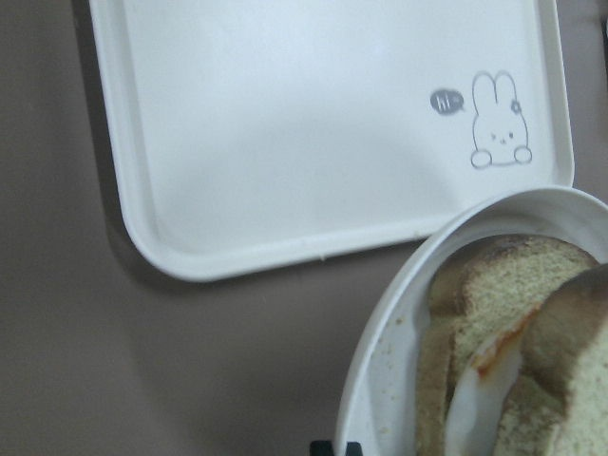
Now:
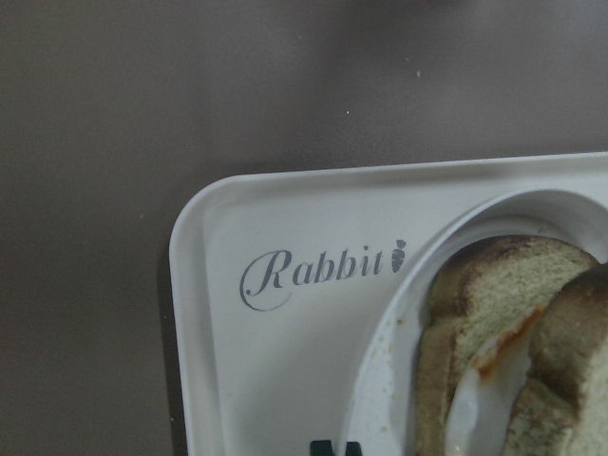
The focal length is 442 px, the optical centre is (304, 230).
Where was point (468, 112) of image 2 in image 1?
out of view
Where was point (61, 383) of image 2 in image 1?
out of view
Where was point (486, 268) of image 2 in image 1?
moved
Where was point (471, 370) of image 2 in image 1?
moved
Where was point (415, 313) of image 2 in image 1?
moved
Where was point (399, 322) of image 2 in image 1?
moved
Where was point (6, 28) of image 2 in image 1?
out of view
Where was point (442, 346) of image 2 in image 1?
moved
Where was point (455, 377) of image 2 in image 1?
moved
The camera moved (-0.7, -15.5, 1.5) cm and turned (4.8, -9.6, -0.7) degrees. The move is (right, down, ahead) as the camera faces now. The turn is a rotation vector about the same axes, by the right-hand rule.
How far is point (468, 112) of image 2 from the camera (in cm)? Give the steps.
Match in image 1: out of view, so can't triangulate
Estimated depth ≈ 26.0 cm
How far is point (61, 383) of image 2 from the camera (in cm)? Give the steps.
Match in image 1: out of view, so can't triangulate
Estimated depth ≈ 19.0 cm
